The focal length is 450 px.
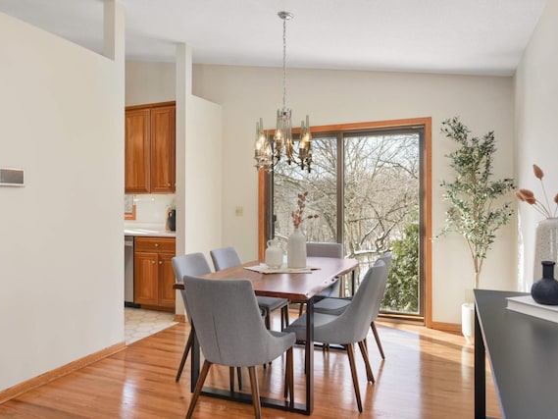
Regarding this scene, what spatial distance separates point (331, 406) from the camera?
282 cm

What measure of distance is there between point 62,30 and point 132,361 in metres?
3.29

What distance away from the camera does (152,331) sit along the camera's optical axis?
14.7 feet

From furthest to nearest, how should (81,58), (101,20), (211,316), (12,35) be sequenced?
(101,20) → (81,58) → (12,35) → (211,316)

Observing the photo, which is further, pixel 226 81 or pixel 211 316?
pixel 226 81

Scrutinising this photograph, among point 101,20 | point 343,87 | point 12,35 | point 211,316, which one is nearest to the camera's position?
point 211,316

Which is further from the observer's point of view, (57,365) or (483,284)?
(483,284)

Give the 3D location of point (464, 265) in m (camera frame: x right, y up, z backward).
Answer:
(1.87, -0.56, -4.58)

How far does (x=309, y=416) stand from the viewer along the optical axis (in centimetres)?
268

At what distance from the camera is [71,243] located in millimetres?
3405

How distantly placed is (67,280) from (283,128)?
2.00m

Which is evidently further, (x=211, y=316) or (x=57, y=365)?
(x=57, y=365)

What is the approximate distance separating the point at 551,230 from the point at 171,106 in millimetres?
4290

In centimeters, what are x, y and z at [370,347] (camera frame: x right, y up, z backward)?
(81, -123, -403)

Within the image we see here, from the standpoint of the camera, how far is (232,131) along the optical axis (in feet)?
18.2

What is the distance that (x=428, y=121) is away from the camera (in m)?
4.69

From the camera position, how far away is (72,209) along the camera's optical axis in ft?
11.2

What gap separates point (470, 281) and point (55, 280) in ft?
12.4

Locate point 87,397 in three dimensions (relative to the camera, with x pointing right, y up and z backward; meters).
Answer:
(-1.24, -1.22, -2.93)

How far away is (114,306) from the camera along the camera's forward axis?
12.6 ft

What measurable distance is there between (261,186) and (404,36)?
2.43 m

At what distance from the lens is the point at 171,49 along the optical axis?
499 centimetres

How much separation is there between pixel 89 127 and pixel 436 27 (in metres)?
2.76
